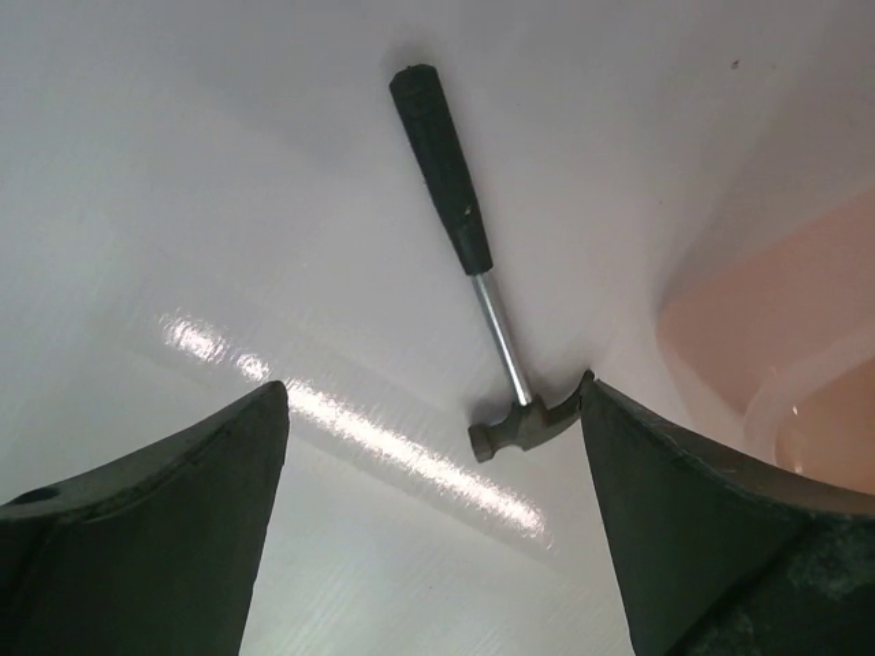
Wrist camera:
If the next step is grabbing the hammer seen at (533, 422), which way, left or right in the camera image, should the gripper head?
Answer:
right
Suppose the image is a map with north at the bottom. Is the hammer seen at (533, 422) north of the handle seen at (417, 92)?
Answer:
yes
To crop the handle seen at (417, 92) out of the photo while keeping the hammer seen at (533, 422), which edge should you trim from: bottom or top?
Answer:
top
